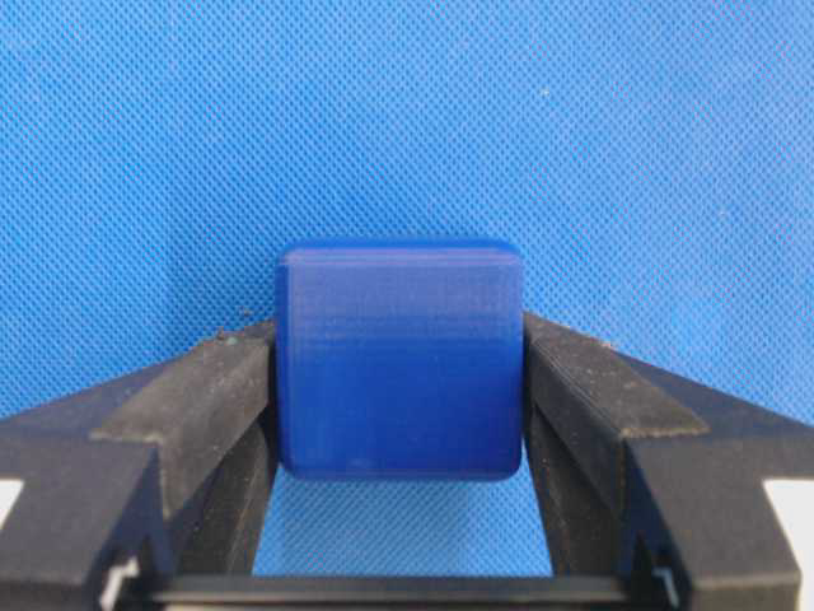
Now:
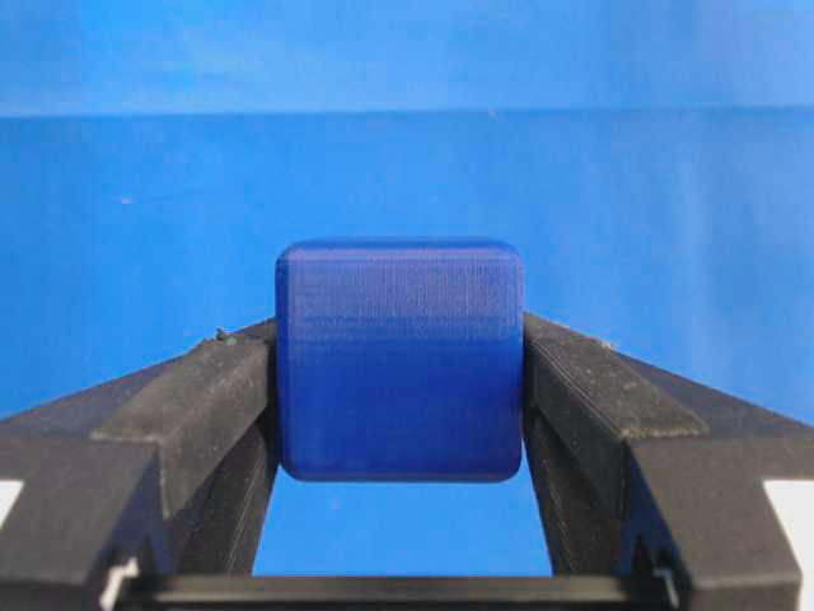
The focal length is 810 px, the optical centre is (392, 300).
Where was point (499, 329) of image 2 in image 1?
moved
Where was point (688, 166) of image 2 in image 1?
out of view
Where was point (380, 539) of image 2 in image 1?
out of view
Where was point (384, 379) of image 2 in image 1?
moved
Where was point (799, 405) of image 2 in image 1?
out of view
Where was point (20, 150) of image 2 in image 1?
out of view
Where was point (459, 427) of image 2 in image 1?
moved
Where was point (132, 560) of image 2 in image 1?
on the gripper
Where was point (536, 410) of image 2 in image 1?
on the gripper
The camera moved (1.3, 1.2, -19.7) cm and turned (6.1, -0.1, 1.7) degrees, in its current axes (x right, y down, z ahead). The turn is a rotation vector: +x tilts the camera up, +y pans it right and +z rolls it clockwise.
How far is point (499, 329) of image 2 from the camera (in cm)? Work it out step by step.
In image 1: it moved, so can't triangulate
Estimated depth: about 13.7 cm
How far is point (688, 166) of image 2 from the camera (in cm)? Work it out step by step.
In image 1: out of view, so can't triangulate
Estimated depth: about 35.9 cm
